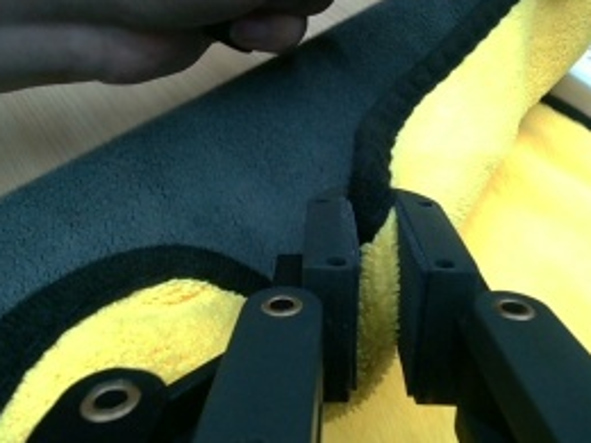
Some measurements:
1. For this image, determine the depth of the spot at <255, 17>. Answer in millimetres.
around 173 millimetres
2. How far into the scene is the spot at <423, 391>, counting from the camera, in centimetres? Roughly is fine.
around 8 centimetres
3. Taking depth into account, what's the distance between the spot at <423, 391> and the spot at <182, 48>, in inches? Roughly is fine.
around 6 inches
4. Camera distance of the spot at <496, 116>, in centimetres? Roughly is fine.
around 17 centimetres
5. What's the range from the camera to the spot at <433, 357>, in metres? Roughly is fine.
around 0.08 metres
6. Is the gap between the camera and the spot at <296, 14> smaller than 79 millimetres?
nope
